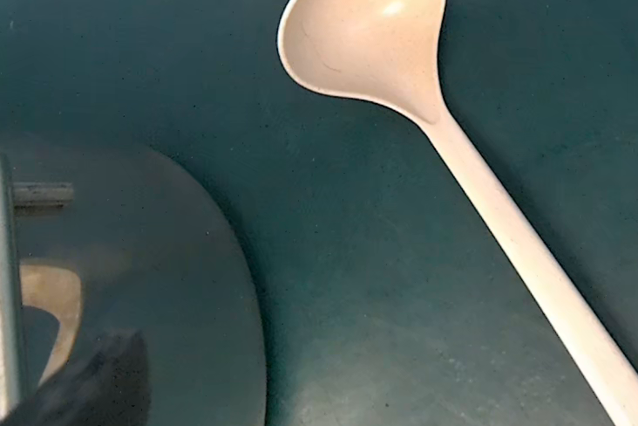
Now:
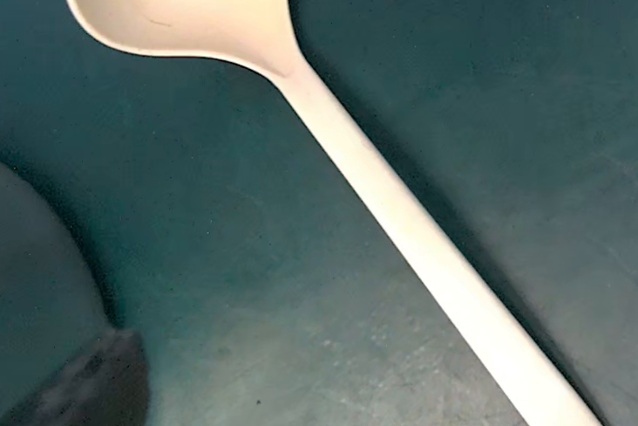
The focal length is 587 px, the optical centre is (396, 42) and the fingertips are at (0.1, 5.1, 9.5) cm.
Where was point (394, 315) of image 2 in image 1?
[512, 343]
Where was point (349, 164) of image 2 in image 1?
[483, 204]
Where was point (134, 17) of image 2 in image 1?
[315, 63]
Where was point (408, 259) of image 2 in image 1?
[533, 293]
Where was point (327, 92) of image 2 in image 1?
[466, 141]
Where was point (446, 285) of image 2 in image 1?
[565, 320]
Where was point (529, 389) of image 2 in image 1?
[637, 425]
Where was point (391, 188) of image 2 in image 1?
[520, 228]
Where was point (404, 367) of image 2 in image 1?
[520, 392]
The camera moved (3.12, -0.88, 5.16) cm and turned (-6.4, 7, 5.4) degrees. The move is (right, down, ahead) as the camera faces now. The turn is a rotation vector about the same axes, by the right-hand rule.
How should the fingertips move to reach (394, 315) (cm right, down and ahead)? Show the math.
Match in image 1: (512, 343)
Lens distortion: small
With the camera's turn undone = (512, 343) rotated by (6.4, -7, -5.4) degrees = (458, 252)
Parallax in x = 458 - 394 = 64 px
Pixels from centre = 458 - 396 = 62 px
Depth = (focal length × move right - pixels from centre × move ahead) / parallax = (587 × 3.12 - 62 × 5.16) / 64 = (1831.44 - 319.92) / 64 = 1511.52 / 64 = 23.6 cm
Right of the camera ≈ -0.1 cm
Down from the camera ≈ 10.2 cm
Offset = (right, down, depth) - fingertips = (-0.1, 10.2, 23.6) - (0.1, 5.1, 9.5) = (-0.2, 5.1, 14.1) cm
Would the fingertips close on that exact spot? no
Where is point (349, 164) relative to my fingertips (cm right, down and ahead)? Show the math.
Match in image 1: (483, 204)
Lens distortion: small
With the camera's turn undone = (483, 204) rotated by (6.4, -7, -5.4) degrees = (421, 129)
Parallax in x = 421 - 349 = 72 px
Pixels from centre = 421 - 396 = 25 px
Depth = (focal length × move right - pixels from centre × move ahead) / parallax = (587 × 3.12 - 25 × 5.16) / 72 = (1831.44 - 129) / 72 = 1702.44 / 72 = 23.6 cm
Right of the camera ≈ -1.9 cm
Down from the camera ≈ 4.6 cm
Offset = (right, down, depth) - fingertips = (-1.9, 4.6, 23.6) - (0.1, 5.1, 9.5) = (-2.0, -0.5, 14.1) cm
Would the fingertips close on that exact spot? no
